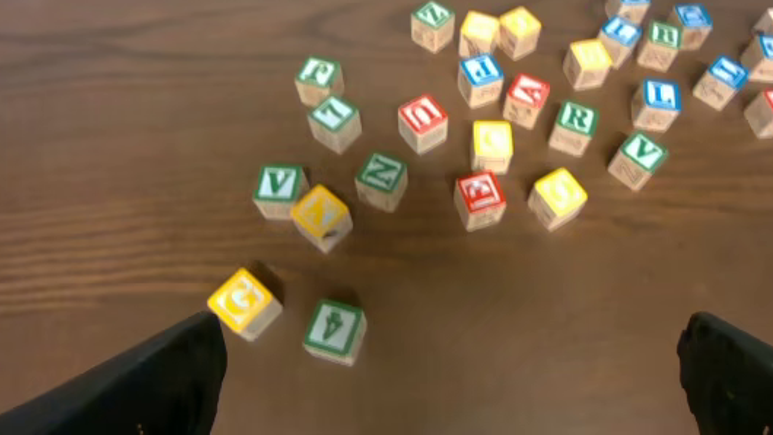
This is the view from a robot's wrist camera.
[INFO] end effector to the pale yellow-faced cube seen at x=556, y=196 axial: 236 millimeters.
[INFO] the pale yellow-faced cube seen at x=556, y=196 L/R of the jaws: Right.
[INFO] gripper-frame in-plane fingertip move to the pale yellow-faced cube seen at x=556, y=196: Right by 80 millimeters and down by 97 millimeters.
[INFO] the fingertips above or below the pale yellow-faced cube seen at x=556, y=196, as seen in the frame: Below.
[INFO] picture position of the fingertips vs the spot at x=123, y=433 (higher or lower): Higher.
